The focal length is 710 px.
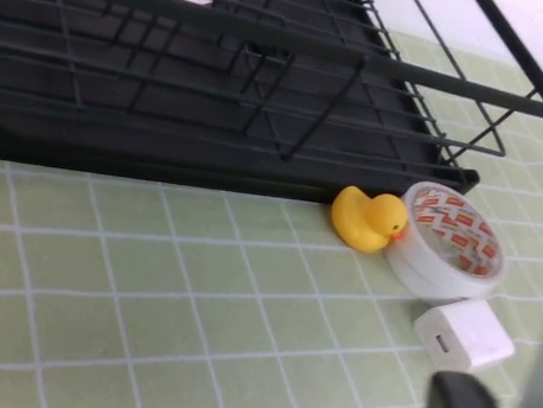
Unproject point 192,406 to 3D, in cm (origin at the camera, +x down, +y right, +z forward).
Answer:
(10.7, -4.2, 37.2)

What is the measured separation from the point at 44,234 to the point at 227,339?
0.393 feet

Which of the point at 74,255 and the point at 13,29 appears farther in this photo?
the point at 13,29

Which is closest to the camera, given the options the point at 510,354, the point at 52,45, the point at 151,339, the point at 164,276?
the point at 151,339

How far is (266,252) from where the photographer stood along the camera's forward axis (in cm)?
47.7

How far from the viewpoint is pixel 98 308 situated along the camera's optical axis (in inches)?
14.95

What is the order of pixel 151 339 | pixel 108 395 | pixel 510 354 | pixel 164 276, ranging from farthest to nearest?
pixel 510 354 > pixel 164 276 > pixel 151 339 > pixel 108 395

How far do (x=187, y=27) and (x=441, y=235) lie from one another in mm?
257

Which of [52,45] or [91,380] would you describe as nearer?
[91,380]

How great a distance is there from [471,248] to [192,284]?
252mm

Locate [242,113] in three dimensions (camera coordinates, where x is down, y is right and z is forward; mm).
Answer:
(-65, -21, 514)

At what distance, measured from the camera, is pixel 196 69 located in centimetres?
52.4

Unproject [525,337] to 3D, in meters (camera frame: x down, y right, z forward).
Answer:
(0.105, 0.199, 0.571)

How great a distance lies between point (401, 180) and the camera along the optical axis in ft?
1.86

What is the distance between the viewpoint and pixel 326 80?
0.62m

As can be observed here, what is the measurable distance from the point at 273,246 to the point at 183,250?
0.237ft

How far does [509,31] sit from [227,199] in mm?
281

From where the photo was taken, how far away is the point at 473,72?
2.774 feet

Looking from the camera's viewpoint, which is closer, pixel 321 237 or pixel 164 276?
pixel 164 276

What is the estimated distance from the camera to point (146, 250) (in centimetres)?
42.3

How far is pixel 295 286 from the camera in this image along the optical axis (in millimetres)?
471

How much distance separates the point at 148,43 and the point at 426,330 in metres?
0.28

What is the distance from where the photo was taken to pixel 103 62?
18.46 inches
